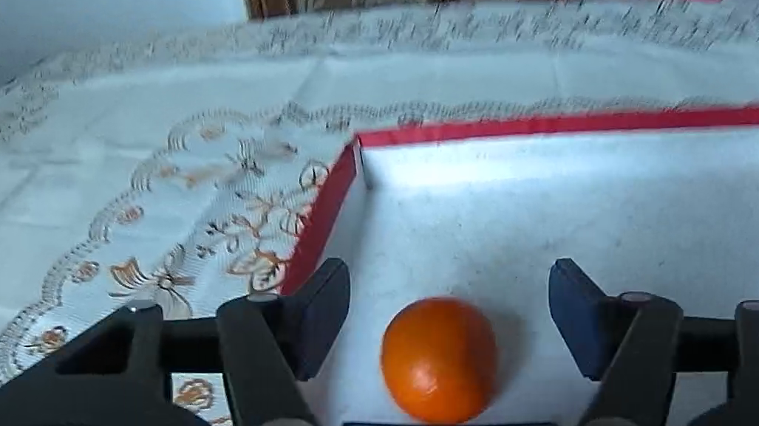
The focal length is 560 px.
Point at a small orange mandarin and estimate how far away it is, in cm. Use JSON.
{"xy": [437, 348], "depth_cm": 16.3}
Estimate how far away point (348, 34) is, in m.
0.57
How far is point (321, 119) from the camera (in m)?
0.40
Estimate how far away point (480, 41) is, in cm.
51.5
